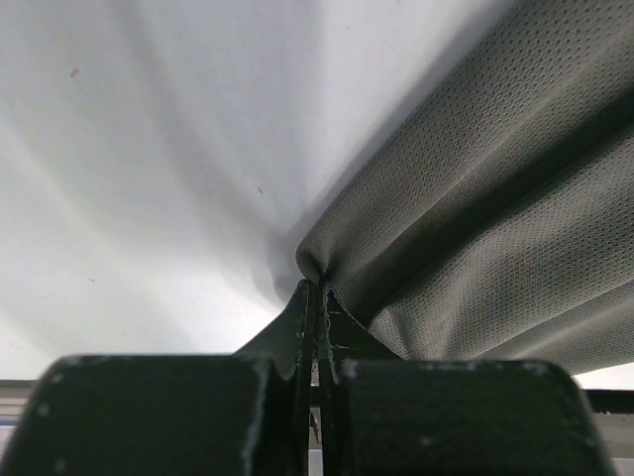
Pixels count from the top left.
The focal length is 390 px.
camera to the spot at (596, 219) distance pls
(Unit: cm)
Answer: 11.6 centimeters
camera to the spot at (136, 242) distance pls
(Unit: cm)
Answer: 14.7 centimeters
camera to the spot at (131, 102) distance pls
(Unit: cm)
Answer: 10.2 centimeters
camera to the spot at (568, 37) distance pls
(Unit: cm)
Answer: 8.3 centimeters
